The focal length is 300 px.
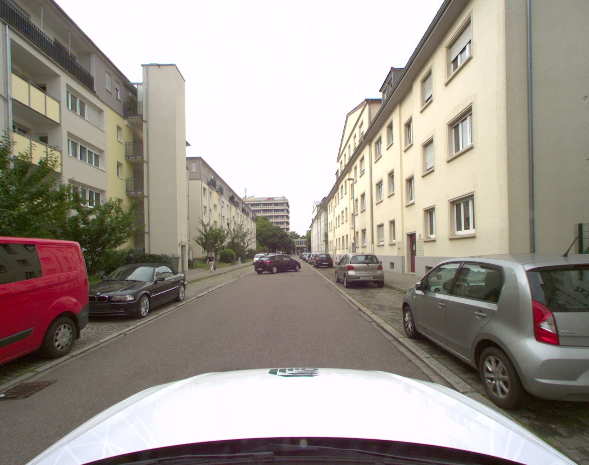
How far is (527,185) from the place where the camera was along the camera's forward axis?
9.07 meters

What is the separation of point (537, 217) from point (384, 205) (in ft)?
39.6

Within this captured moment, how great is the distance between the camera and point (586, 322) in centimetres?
261

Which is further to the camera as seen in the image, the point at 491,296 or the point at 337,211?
the point at 337,211

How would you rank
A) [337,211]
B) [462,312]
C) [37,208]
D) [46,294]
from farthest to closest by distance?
[337,211] → [37,208] → [46,294] → [462,312]

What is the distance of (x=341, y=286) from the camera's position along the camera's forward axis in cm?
1365

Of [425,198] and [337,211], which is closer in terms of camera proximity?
[425,198]

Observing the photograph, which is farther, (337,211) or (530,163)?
(337,211)

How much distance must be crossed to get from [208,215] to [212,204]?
3413mm

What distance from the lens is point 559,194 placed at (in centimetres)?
905

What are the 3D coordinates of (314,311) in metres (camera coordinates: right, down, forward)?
(0.49, 2.03, 7.69)

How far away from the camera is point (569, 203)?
904cm

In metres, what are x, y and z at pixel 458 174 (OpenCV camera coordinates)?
(6.19, -2.13, 11.76)

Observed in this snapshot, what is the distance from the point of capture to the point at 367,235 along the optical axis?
81.8ft

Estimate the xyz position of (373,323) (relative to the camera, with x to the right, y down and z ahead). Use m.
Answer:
(1.71, 1.96, 6.50)

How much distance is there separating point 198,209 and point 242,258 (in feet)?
32.8

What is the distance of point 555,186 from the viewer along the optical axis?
29.8 feet

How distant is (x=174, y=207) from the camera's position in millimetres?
23608

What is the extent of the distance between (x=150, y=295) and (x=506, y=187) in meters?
10.7

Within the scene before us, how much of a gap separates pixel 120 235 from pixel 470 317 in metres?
15.2

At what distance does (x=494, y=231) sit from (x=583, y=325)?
26.3 ft

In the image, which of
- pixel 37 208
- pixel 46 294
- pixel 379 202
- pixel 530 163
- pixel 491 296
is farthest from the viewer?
pixel 379 202

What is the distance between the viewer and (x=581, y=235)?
345 inches
